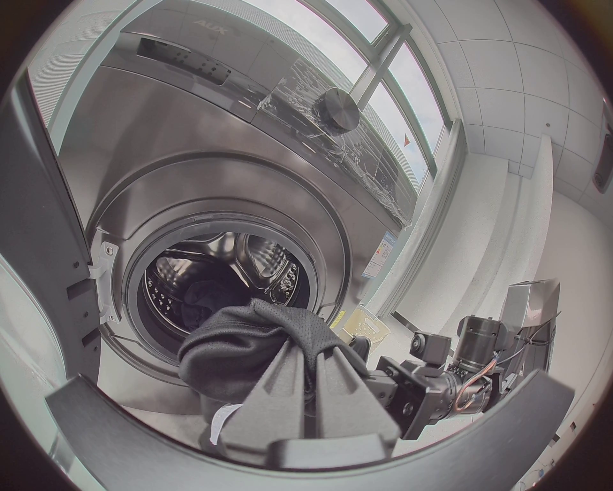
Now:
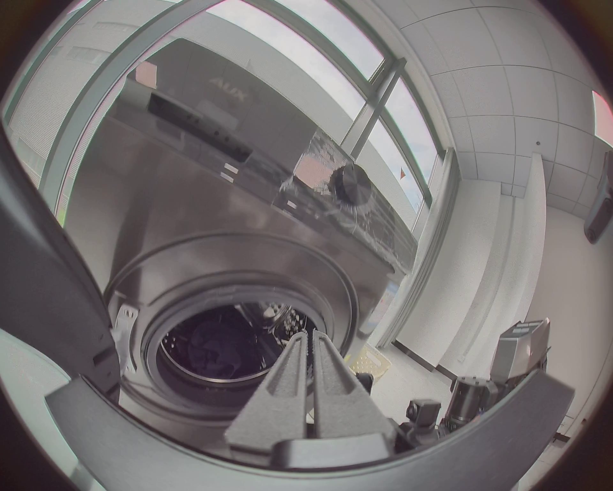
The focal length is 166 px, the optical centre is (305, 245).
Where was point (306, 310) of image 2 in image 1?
[292, 249]
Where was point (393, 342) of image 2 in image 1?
[392, 313]
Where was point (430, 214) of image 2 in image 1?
[434, 184]
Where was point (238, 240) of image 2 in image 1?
[215, 161]
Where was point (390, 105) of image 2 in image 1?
[394, 70]
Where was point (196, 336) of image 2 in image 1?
[189, 293]
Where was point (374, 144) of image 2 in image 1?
[375, 108]
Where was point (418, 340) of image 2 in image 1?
[417, 313]
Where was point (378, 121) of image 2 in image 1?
[381, 84]
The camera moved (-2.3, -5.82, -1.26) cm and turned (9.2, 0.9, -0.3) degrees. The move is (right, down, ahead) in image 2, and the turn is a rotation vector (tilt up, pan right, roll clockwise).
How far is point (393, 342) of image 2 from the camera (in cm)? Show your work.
Same point in image 1: (392, 313)
Lens distortion: too large to triangulate
Estimated depth ≈ 196.6 cm
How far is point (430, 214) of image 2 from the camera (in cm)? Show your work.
Same point in image 1: (434, 184)
Lens distortion: too large to triangulate
Estimated depth ≈ 174.3 cm
